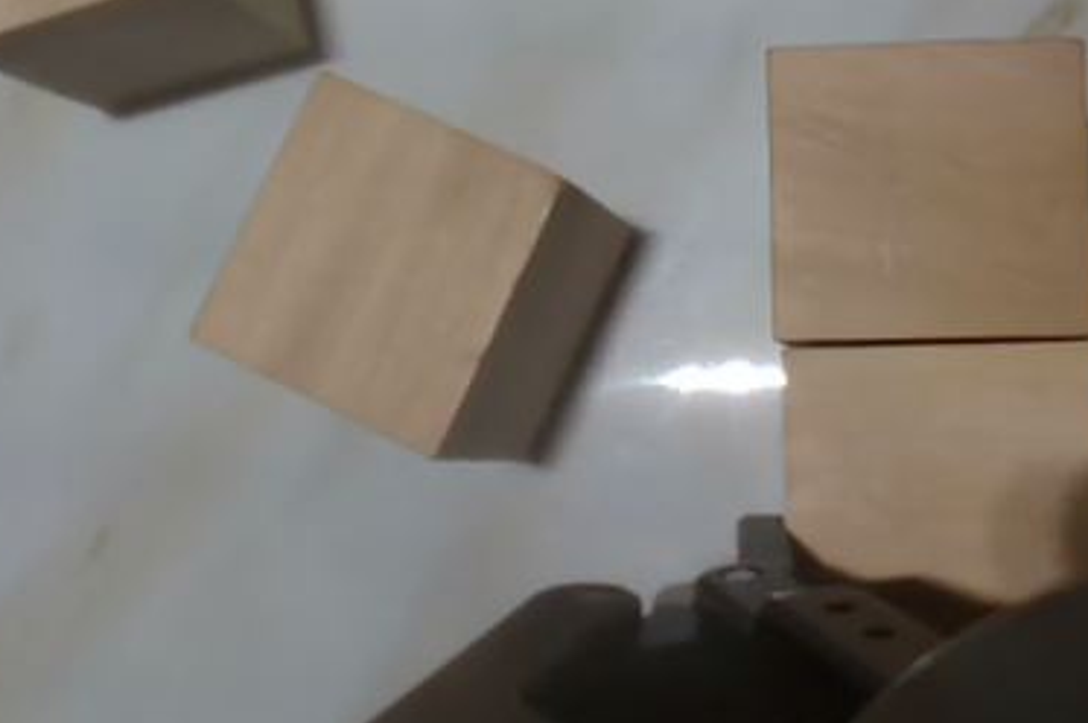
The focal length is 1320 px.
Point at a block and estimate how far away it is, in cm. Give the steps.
Position in the image: (955, 473)
Edge pixels: (949, 346), (957, 603)
Apparent size = √((957 − 949)² + (603 − 346)²) = 257 px
Real size ≈ 3.8 cm
Distance from the camera = focal length × real size ÷ apparent size = 1320 × 3.8 ÷ 257 = 19.5 cm
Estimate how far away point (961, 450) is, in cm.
19.8
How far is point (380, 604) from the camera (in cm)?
25.7
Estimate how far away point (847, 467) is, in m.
0.20
